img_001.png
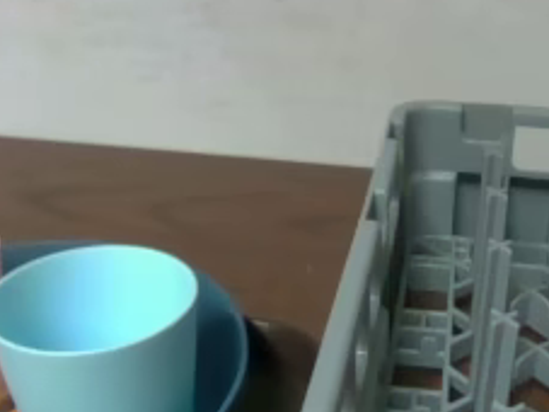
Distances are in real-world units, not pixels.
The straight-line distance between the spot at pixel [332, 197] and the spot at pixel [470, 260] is 15 centimeters.
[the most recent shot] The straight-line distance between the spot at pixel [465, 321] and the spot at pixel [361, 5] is 27 centimeters.
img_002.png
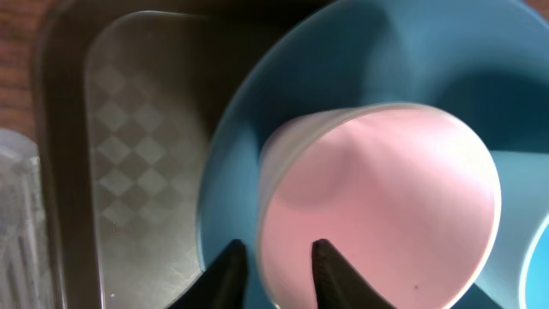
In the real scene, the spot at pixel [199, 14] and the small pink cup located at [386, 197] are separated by 13 centimeters, point to point.
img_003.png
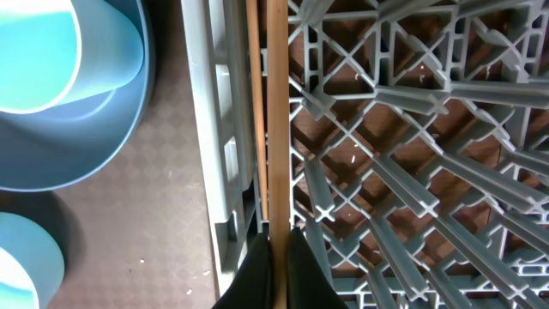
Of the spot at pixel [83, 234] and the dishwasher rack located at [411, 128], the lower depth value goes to the dishwasher rack located at [411, 128].
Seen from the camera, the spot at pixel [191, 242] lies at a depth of 26 centimeters.
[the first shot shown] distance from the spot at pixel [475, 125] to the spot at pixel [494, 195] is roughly 4 centimeters
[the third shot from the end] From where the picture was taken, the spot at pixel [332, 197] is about 58 centimeters away.
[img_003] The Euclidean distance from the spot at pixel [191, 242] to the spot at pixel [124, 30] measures 18 centimeters.
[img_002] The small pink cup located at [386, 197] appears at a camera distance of 13 centimeters.
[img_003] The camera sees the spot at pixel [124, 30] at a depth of 18 centimeters.
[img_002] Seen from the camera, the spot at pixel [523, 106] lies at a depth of 15 centimeters.
